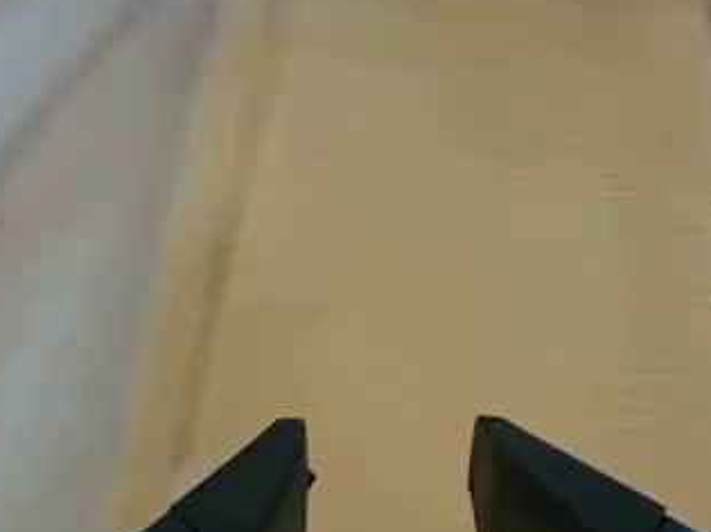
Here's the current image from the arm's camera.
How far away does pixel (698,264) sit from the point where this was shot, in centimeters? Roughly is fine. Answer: 25 centimeters
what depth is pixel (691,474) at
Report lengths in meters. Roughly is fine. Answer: 0.20 meters
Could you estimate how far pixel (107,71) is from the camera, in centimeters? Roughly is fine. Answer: 29 centimeters
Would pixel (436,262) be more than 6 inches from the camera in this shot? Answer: Yep
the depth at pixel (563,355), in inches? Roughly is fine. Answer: 9 inches
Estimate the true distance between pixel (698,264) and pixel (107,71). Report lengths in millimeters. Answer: 227 millimeters
